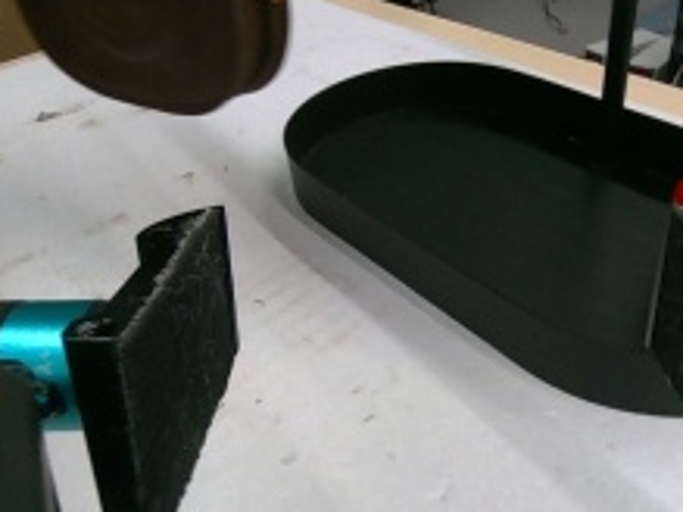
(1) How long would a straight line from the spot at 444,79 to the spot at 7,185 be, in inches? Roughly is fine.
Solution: I get 11 in.
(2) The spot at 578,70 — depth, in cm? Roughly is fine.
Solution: 49 cm.
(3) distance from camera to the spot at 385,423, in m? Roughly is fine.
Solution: 0.24 m or so.
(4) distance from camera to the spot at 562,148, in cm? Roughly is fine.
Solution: I'd say 38 cm.
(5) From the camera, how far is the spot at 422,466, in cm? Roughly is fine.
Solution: Depth: 23 cm.
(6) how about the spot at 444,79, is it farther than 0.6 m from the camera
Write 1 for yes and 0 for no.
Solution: 0
